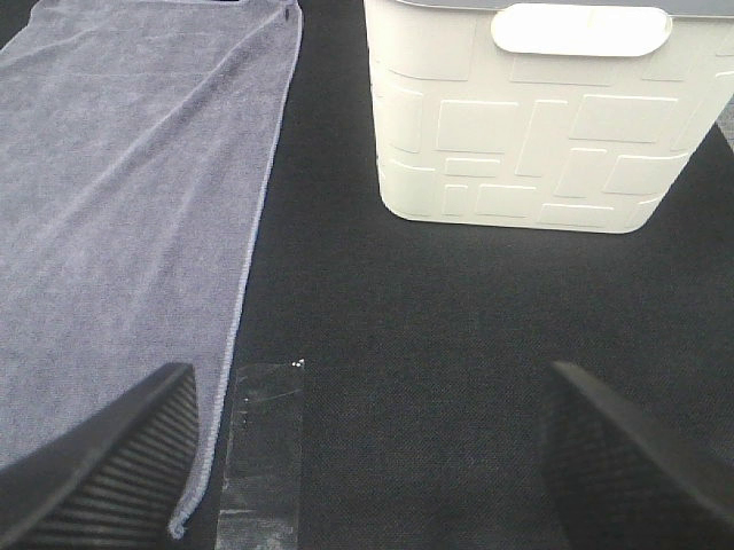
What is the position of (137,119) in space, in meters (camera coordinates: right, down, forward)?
(-0.217, -0.127, 0.544)

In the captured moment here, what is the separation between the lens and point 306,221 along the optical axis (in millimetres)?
465

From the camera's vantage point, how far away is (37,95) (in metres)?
0.56

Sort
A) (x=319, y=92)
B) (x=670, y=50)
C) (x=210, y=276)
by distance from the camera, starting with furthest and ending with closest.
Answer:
(x=319, y=92) > (x=210, y=276) > (x=670, y=50)

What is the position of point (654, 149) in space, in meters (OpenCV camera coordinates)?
(0.187, -0.069, 0.377)

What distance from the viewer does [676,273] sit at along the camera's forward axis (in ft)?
1.42

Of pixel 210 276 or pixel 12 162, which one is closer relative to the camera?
pixel 210 276

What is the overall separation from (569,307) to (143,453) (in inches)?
14.73

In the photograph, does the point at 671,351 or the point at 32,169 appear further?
the point at 32,169

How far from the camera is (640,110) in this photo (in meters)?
0.35

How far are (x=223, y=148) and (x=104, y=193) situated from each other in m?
0.11

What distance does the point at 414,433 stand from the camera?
0.36 metres

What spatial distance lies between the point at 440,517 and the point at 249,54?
0.49 meters

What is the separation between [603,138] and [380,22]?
0.532 feet

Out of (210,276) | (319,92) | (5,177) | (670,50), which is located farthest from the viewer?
(319,92)

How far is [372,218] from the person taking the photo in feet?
1.54

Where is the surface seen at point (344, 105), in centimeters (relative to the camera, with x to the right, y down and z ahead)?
(-2.2, -14.5, 56.0)

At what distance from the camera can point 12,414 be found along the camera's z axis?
362 mm

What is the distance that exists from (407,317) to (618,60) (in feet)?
0.68

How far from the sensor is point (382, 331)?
0.40m

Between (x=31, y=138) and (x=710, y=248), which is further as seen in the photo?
(x=31, y=138)

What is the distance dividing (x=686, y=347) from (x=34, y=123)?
57.7 centimetres

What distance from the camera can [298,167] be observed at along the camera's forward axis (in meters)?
0.51
